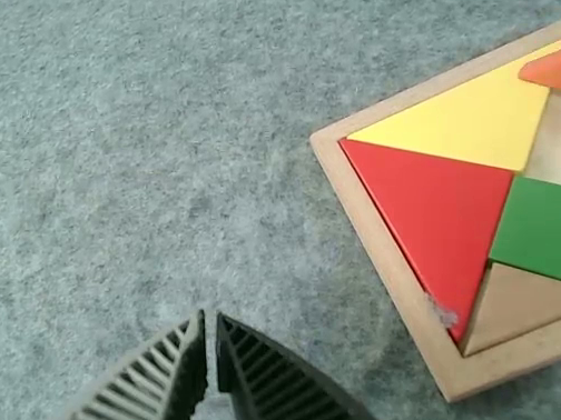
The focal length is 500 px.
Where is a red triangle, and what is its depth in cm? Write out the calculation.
Pixel: (440, 205)
Opposite edges: (397, 241), (512, 174)
Size in the image = √((512 - 397)² + (241 - 174)²) = 133 px
True size ≈ 4.7 cm
Depth = focal length × true size / size in the image = 500 × 4.7 / 133 = 17.7 cm
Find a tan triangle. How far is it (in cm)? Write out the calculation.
Pixel: (521, 300)
Opposite edges: (514, 268), (538, 327)
Size in the image = √((538 - 514)² + (327 - 268)²) = 64 px
True size ≈ 2.0 cm
Depth = focal length × true size / size in the image = 500 × 2.0 / 64 = 15.6 cm
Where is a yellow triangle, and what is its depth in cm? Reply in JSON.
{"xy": [481, 121], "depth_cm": 19.6}
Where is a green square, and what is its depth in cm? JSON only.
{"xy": [555, 232], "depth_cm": 16.6}
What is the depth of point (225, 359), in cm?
11.7
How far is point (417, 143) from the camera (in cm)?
19.9
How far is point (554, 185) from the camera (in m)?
0.174
